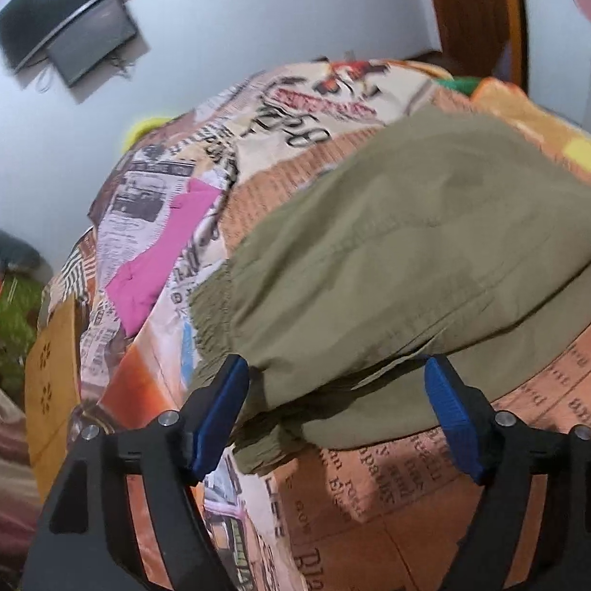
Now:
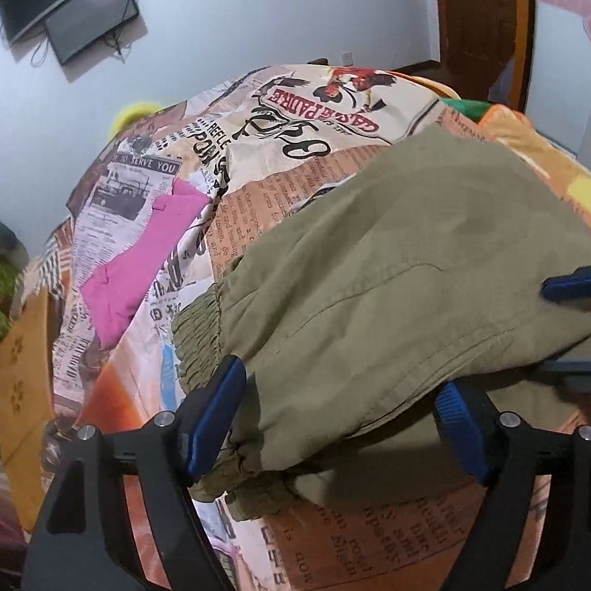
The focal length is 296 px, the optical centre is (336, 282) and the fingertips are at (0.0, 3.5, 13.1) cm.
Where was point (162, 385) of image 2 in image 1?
[182, 360]
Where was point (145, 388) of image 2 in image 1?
[166, 365]
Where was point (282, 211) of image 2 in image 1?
[287, 193]
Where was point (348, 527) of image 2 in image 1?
[344, 467]
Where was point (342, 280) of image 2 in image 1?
[334, 239]
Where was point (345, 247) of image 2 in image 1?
[337, 213]
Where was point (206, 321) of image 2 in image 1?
[218, 290]
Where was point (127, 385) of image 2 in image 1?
[149, 364]
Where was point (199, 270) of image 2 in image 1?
[215, 253]
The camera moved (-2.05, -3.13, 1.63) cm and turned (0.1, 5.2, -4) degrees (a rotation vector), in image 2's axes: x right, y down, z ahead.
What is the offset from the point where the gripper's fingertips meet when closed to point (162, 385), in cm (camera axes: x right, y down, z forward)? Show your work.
Same point in image 1: (182, 360)
Lens distortion: too large to triangulate
Depth by eye ≈ 24.7 cm
Right of the camera ≈ -17.6 cm
Down from the camera ≈ 10.4 cm
Offset = (right, down, depth) − fingertips = (-17.6, 10.4, 24.7) − (0.0, 3.5, 13.1) = (-17.6, 6.9, 11.6) cm
Would closing now pinch that exact spot? no
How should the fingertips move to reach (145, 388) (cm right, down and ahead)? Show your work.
Same point in image 1: (166, 365)
Lens distortion: too large to triangulate
Depth by eye ≈ 25.4 cm
Right of the camera ≈ -20.6 cm
Down from the camera ≈ 11.4 cm
Offset = (right, down, depth) − fingertips = (-20.6, 11.4, 25.4) − (0.0, 3.5, 13.1) = (-20.6, 7.9, 12.3) cm
Would closing now pinch that exact spot? no
